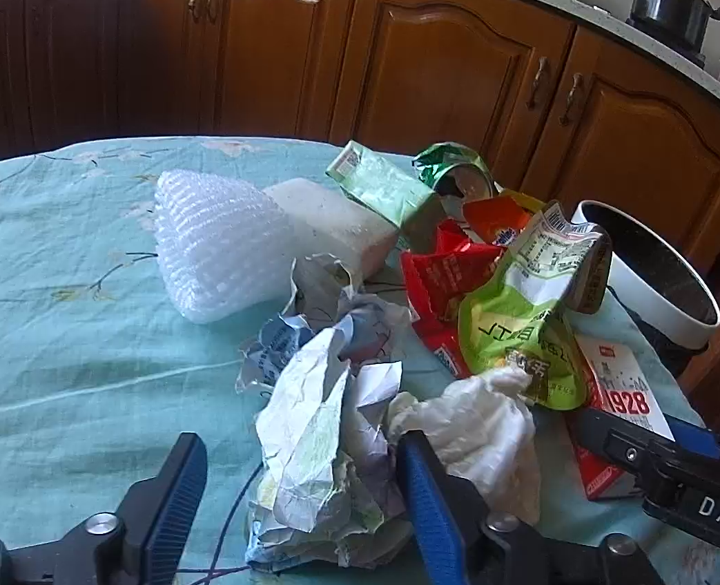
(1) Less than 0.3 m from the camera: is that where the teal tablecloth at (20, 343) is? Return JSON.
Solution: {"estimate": true}
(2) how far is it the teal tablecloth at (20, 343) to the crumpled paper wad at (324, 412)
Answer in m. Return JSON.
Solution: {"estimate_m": 0.184}
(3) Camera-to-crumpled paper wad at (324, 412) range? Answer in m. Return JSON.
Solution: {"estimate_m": 0.121}
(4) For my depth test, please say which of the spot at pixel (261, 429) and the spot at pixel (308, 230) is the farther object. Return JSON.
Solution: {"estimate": "spot at pixel (308, 230)"}
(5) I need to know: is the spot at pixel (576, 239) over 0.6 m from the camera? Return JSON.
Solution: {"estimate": false}
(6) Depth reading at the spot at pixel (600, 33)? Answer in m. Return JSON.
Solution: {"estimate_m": 0.639}
